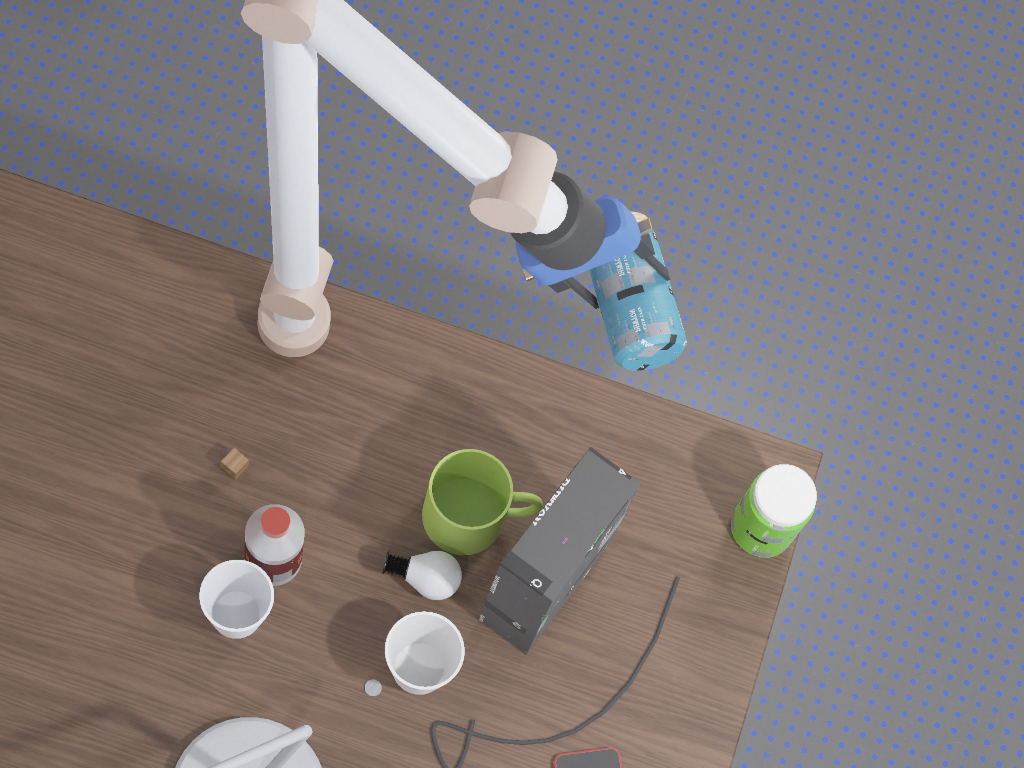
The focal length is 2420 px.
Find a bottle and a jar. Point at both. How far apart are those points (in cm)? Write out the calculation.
Bottle: pixel (275, 542), depth: about 248.5 cm
Jar: pixel (773, 510), depth: about 254.6 cm
Gap in the image plane: about 51.9 cm
Depth gap = 254.6 - 248.5 = 6.1 cm
Straight-line distance = sqrt(gap in the image plane^2 + depth gap^2) = sqrt(51.9^2 + 6.1^2) = 52.3 cm
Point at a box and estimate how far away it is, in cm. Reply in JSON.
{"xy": [558, 550], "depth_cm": 240.4}
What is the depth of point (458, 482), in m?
2.65
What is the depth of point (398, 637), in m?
2.54
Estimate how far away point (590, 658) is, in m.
2.60
